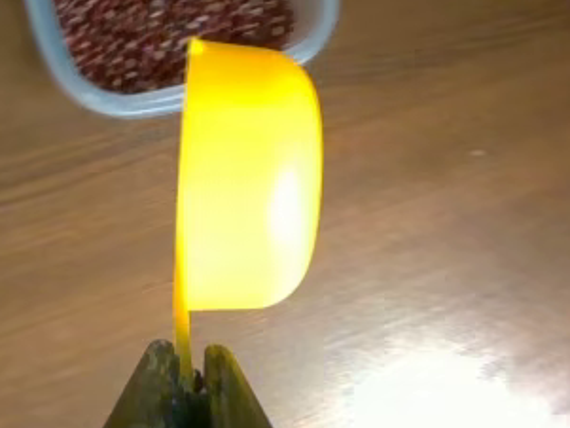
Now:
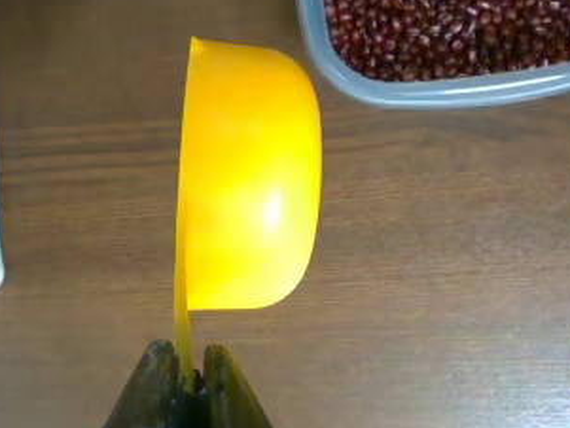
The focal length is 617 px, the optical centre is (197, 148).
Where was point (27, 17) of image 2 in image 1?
out of view
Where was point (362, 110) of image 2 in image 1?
[118, 128]
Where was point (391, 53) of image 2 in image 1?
[133, 71]
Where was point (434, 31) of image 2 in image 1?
[165, 46]
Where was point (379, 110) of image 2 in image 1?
[135, 124]
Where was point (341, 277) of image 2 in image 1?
[132, 289]
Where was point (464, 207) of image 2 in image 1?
hidden
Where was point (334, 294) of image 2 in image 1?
[129, 307]
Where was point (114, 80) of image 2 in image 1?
out of view
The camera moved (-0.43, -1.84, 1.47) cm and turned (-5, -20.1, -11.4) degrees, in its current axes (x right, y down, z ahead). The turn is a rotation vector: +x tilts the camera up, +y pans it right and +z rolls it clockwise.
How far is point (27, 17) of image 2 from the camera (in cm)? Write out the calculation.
Same point in image 1: out of view, so can't triangulate
Depth by eye ≈ 39.9 cm
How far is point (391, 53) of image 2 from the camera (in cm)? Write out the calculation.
Same point in image 1: (133, 71)
Lens distortion: small
With the camera's turn undone = (133, 71) rotated by (5, 20.1, 11.4) degrees = (376, 23)
Parallax in y = 23 - 53 = -30 px
Pixels from centre = 23 - 148 = -125 px
Depth = (focal length * move down - pixels from centre * move ahead) / parallax = (617 * (-1.84) - (-125) * 1.47) / (-30) = (-1135.28 - (-183.75)) / (-30) = -951.53 / (-30) = 31.7 cm
